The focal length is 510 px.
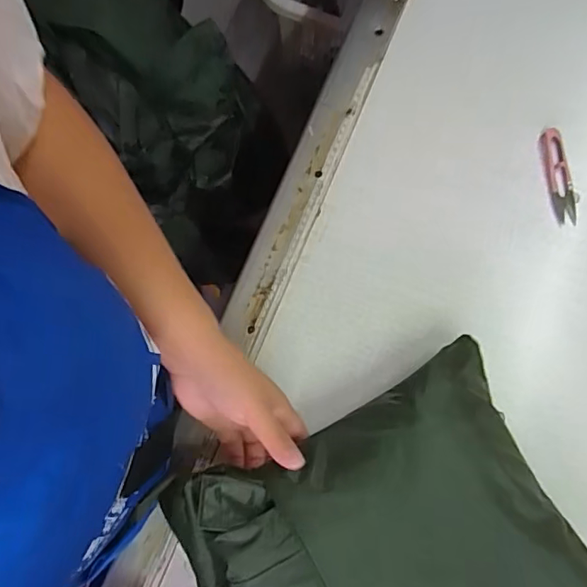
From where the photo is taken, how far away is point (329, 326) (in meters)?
0.508

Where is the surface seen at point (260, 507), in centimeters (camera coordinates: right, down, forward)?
(-2.5, 16.3, 37.2)

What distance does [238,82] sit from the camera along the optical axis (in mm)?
1043

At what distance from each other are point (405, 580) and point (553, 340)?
0.951ft

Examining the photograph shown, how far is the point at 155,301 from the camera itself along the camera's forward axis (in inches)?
13.61

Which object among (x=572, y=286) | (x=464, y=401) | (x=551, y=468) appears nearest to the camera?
(x=464, y=401)

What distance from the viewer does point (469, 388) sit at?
421 millimetres

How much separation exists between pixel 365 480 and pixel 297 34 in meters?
1.218

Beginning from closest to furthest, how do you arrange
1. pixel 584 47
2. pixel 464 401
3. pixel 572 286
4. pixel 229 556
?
1. pixel 229 556
2. pixel 464 401
3. pixel 572 286
4. pixel 584 47

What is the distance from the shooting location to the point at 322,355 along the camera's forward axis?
0.499 meters

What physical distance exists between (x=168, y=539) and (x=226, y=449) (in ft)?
0.347

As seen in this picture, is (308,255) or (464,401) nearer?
(464,401)

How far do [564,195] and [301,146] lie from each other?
0.280m

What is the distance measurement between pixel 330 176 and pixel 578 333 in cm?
30.0

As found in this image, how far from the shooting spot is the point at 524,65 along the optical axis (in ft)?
2.016

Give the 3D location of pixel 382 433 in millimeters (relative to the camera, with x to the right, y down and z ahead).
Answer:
(69, 110, 384)

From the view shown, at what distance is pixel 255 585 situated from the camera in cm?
34.7

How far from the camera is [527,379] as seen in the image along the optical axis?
0.504 m

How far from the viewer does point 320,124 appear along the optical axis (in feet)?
1.909

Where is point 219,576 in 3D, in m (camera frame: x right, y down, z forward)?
(-0.056, 0.217, 0.367)

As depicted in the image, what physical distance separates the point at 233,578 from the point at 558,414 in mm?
350

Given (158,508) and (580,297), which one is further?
(580,297)

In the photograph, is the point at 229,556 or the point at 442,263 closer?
the point at 229,556
